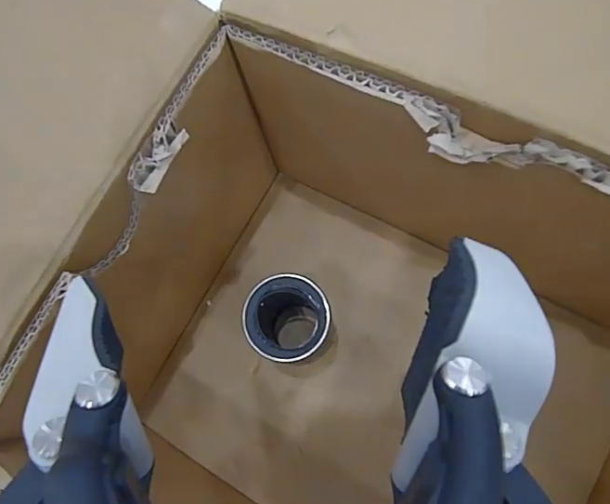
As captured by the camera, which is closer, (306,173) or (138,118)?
(138,118)

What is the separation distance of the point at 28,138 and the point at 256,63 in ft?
0.36

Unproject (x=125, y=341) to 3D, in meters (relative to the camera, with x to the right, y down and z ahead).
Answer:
(-0.108, 0.053, 0.256)

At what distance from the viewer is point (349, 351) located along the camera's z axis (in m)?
0.31

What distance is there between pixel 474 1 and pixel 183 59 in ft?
0.42

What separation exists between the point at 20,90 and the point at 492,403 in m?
0.21

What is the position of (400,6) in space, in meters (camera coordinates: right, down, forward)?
(0.039, -0.103, 0.189)

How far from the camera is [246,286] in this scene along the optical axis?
33.2 centimetres

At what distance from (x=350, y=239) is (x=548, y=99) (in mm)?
180

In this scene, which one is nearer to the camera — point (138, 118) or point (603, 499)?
point (138, 118)

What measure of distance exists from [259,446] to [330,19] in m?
0.26

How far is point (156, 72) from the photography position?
0.20m

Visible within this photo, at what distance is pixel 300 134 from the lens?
27.3 centimetres

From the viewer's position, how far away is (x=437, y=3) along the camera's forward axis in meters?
0.18

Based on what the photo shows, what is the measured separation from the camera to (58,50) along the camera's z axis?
7.30 inches

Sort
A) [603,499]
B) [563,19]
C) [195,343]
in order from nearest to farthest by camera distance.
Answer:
1. [563,19]
2. [603,499]
3. [195,343]

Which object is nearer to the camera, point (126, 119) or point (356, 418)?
point (126, 119)

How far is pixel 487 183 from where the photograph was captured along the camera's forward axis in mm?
213

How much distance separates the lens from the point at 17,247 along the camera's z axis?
18.1 centimetres

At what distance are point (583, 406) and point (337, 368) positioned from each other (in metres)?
0.16

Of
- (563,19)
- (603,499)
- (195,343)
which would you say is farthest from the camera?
(195,343)

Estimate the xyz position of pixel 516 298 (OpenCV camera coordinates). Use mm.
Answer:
(43, 10, 92)

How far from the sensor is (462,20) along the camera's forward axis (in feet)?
0.60
